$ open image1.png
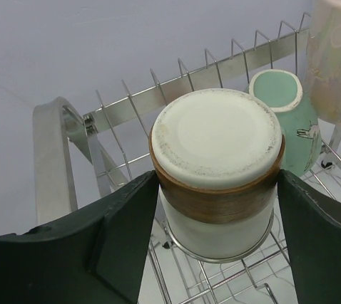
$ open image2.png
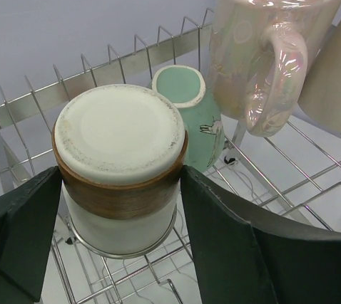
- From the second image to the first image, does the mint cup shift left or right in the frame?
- Right
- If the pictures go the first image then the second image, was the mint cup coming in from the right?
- Yes
